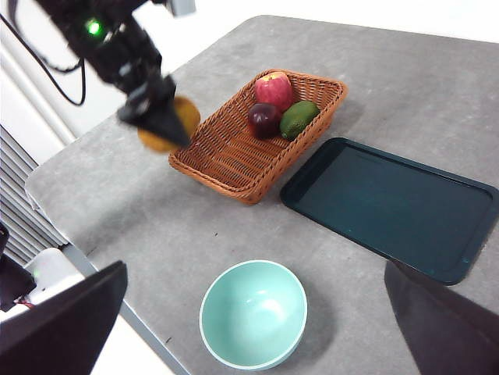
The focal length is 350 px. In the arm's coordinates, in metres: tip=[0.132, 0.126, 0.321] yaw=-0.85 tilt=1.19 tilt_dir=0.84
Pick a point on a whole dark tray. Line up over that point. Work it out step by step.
Whole dark tray: at (389, 205)
Where the gripper would land: below the image
Error right in the image ≈ 0.111 m
Error up in the image ≈ 0.263 m
Image right, in the arm's axes = (cos(yaw), sin(yaw)) = (cos(-0.85), sin(-0.85)) = (0.660, -0.751)
Image up, in the arm's axes = (-sin(yaw), cos(yaw)) = (0.751, 0.660)
Move = error right * image right + error up * image up = 0.111 * (0.660, -0.751) + 0.263 * (0.751, 0.660) = (0.271, 0.090) m
New position = tip + move = (0.132, 0.126) + (0.271, 0.090) = (0.403, 0.216) m
Length of the move = sqrt(0.271^2 + 0.090^2) = 0.286 m
Lined up before the move (within 0.02 m)? 0.286 >= 0.02, so no
